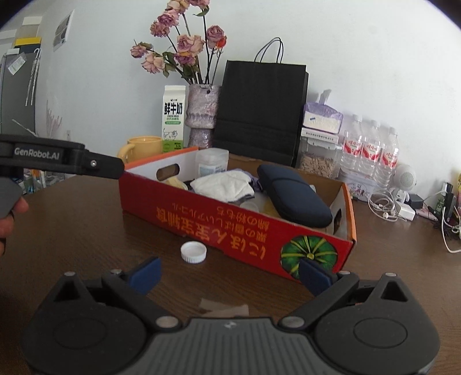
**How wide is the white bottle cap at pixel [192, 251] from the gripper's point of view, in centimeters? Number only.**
3.0

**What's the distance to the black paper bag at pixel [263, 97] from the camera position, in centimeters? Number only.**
54.8

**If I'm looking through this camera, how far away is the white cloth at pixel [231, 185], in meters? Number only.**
0.282

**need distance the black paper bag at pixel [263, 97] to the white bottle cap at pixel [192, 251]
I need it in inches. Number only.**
19.6

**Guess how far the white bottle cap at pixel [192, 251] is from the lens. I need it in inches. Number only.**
9.6

